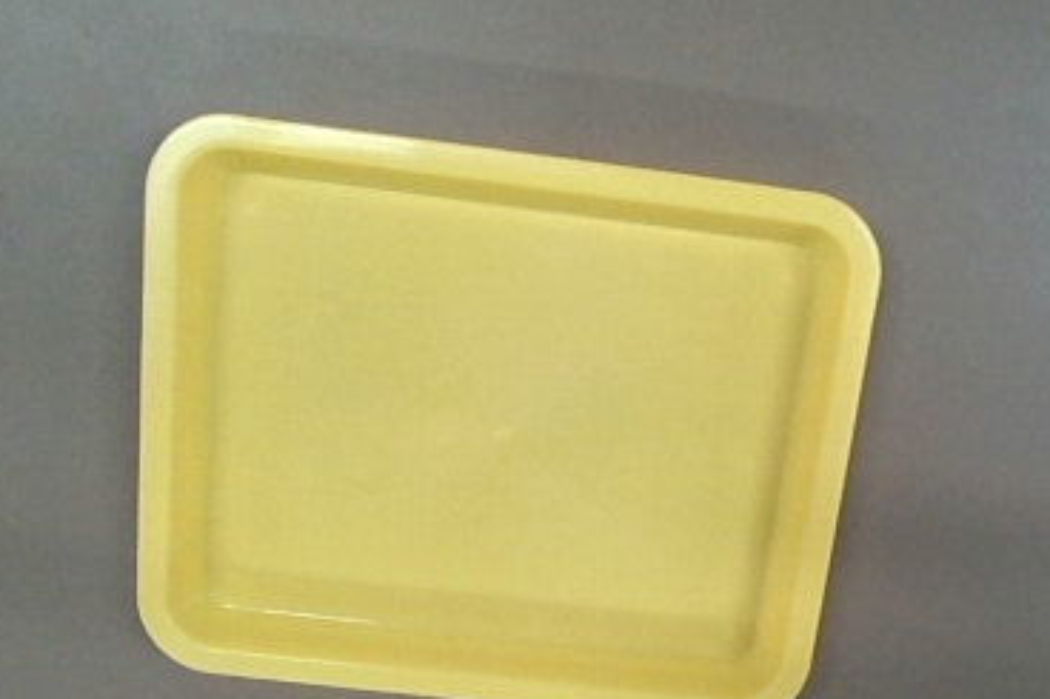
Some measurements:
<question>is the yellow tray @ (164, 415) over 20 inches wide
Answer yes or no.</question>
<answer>No.</answer>
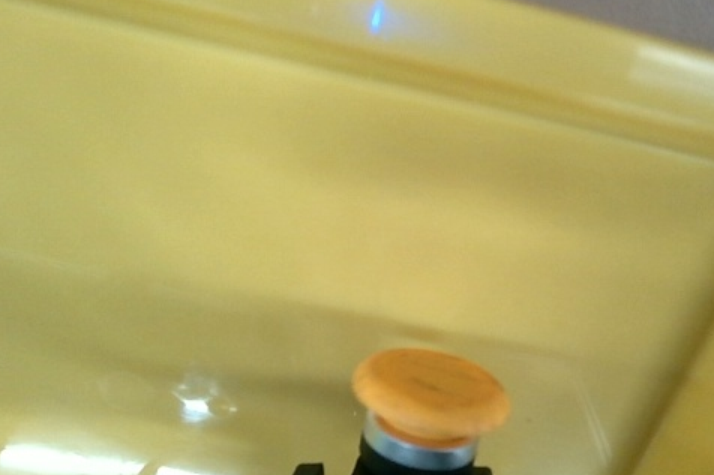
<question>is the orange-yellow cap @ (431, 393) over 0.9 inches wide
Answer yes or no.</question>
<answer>Yes.</answer>
